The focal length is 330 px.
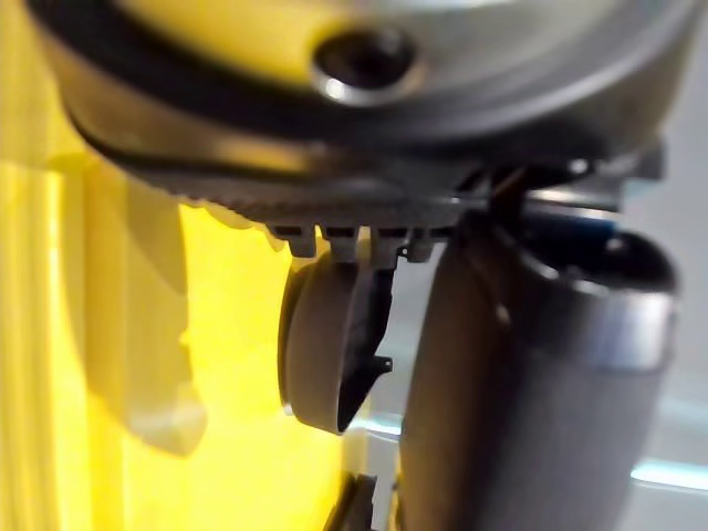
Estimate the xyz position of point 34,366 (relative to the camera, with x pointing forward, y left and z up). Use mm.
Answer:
(77, 78, -20)

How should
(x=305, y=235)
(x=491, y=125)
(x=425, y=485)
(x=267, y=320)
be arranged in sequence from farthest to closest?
1. (x=267, y=320)
2. (x=305, y=235)
3. (x=425, y=485)
4. (x=491, y=125)

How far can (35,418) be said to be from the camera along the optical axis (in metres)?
0.078

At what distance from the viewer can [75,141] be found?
80 millimetres

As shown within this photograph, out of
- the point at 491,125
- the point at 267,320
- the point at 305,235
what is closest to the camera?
the point at 491,125

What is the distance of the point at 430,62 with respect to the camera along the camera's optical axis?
43 millimetres

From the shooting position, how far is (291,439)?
9.33 inches

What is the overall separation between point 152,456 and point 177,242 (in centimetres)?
7.5

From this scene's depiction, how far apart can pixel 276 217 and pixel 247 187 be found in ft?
0.093

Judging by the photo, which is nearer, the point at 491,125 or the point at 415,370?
the point at 491,125

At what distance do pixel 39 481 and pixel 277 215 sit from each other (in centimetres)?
8.9

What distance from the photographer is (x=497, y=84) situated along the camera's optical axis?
1.72 inches

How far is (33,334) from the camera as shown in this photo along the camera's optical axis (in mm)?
76

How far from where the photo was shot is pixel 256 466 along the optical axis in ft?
0.631

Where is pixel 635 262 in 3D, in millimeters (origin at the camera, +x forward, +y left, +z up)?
(50, -41, 3)

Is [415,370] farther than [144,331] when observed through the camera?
No

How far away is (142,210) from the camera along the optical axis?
10.1 centimetres

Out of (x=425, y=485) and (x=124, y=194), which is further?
(x=124, y=194)

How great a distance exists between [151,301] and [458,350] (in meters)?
0.101

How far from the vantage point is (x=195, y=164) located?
5.2 centimetres

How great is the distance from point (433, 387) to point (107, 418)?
9.7cm

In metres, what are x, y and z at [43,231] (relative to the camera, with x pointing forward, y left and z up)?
(0.075, 0.075, 0.012)

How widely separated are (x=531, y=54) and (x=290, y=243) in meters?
0.127
